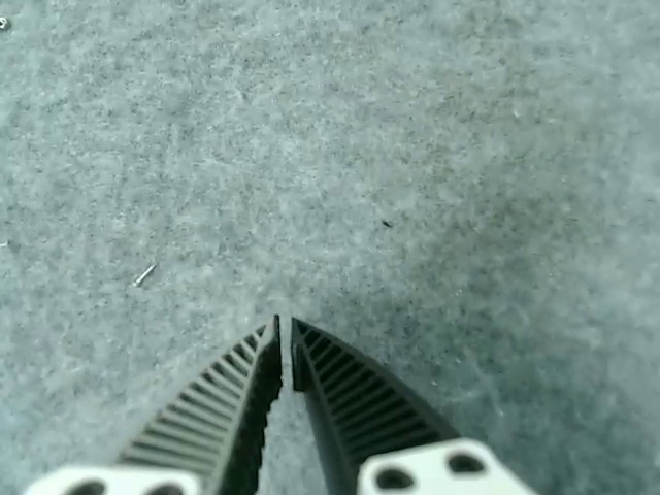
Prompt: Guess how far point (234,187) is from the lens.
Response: Roughly 6.9 inches from the viewpoint.

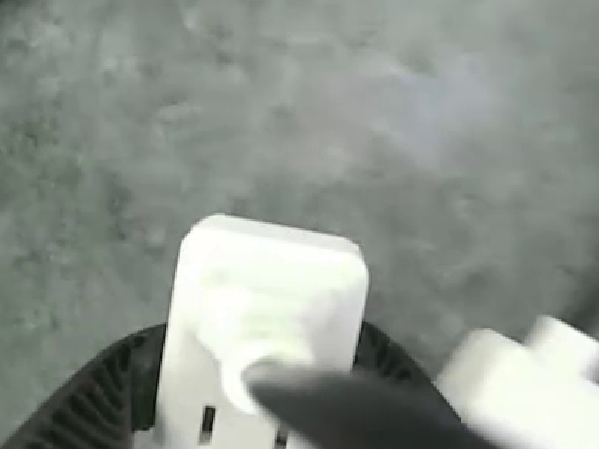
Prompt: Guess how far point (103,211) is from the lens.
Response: Roughly 5.0 inches from the viewpoint.

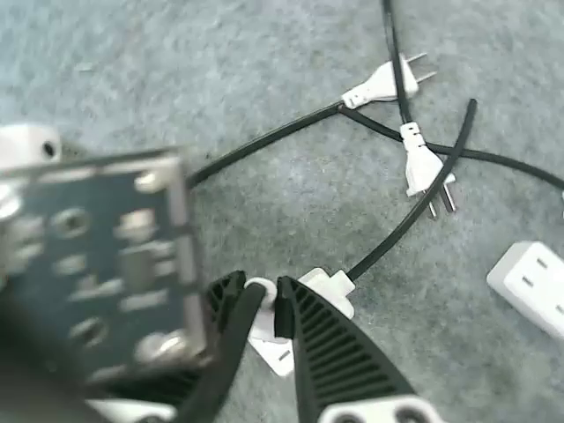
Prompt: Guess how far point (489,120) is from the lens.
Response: Roughly 9.0 inches from the viewpoint.

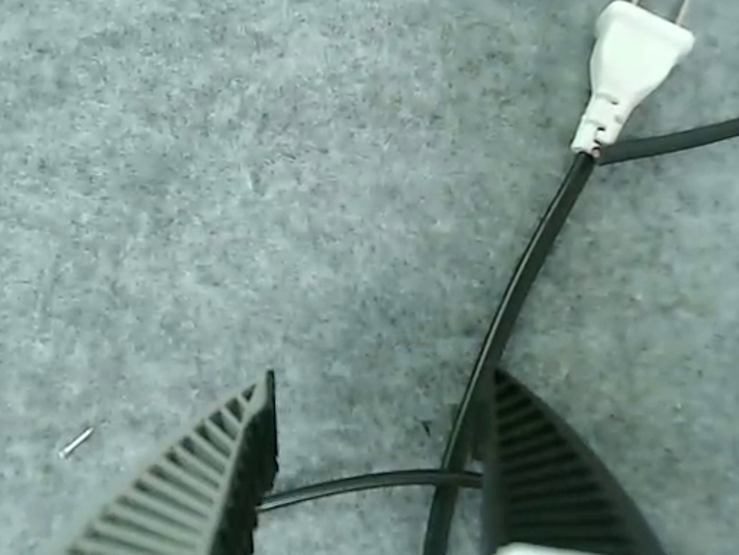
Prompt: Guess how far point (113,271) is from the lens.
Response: Roughly 6.5 inches from the viewpoint.

